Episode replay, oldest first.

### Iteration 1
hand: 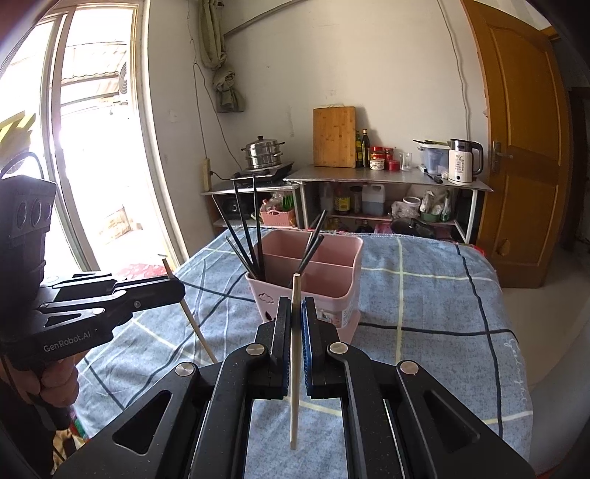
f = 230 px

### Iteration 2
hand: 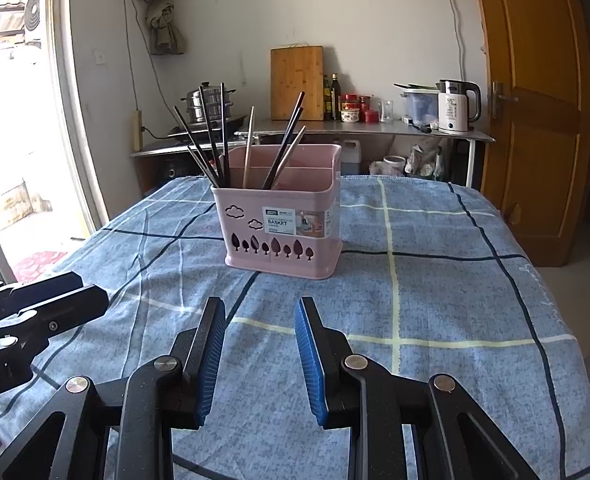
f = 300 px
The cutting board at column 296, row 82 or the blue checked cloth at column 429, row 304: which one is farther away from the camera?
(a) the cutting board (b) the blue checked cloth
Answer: (a)
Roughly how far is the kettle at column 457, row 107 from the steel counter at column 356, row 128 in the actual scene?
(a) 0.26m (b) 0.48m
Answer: (b)
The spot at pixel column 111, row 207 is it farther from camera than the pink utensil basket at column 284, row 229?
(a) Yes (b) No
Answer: (a)
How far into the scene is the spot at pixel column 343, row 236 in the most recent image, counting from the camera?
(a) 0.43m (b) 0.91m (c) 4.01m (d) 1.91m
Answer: (a)
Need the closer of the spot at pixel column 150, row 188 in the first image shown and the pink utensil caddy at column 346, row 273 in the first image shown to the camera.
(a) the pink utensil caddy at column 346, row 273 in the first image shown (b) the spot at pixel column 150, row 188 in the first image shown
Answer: (a)
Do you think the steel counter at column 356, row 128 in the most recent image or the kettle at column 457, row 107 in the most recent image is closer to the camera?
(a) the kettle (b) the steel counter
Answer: (a)
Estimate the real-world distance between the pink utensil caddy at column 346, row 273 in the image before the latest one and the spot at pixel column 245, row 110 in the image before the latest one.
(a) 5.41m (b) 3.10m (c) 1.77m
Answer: (c)
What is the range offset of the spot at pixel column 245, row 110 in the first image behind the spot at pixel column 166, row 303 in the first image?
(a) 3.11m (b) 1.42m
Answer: (b)
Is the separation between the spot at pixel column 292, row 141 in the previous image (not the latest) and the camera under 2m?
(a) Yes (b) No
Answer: (a)
